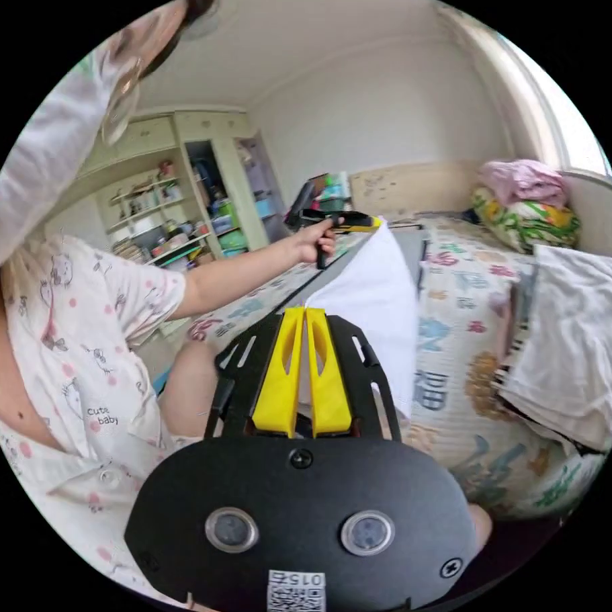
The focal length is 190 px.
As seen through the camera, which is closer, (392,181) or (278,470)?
(278,470)

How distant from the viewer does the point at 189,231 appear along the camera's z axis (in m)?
2.59

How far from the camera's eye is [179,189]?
2464 millimetres

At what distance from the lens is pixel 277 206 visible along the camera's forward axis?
3428 millimetres

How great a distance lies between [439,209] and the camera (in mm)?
1972

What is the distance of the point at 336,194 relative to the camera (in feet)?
7.97

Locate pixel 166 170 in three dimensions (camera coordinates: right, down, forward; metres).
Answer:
(-2.304, -2.295, 2.215)

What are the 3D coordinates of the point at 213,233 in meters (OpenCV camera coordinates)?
(-1.436, -1.149, 2.698)

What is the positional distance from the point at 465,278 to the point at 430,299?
0.903ft

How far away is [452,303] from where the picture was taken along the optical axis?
58.2cm

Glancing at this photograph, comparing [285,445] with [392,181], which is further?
[392,181]

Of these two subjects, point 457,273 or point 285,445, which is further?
point 457,273

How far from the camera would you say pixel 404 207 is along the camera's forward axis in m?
2.22

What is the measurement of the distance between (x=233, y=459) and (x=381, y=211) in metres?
2.95

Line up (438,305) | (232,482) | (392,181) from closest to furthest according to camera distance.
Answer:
(232,482) → (438,305) → (392,181)

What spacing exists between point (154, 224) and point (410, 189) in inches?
152.19

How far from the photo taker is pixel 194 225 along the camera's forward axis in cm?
266.7

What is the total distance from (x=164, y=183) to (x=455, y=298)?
3929 mm

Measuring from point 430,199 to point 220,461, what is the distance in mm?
2916

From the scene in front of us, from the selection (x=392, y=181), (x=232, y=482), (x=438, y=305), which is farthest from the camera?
(x=392, y=181)

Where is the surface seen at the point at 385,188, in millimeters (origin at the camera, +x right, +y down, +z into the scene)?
(1088, -1627, 2246)

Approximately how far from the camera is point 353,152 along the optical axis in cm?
223.2

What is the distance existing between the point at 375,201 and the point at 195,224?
2768mm
